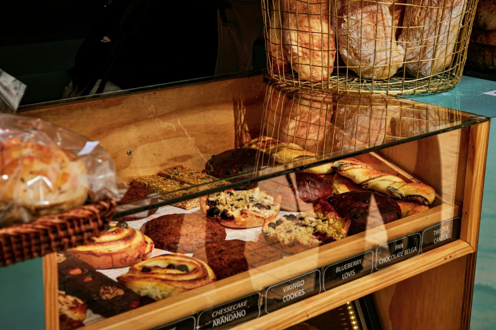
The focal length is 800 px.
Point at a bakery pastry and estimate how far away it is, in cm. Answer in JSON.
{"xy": [383, 181], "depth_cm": 122.6}
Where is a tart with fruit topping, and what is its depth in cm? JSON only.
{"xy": [306, 228], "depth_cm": 109.8}
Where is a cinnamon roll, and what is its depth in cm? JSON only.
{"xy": [167, 276], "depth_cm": 99.2}
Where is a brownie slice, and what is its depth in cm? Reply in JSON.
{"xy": [96, 287], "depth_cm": 96.3}
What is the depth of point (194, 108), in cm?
117.6
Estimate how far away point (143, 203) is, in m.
0.87
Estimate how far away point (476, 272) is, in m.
1.22
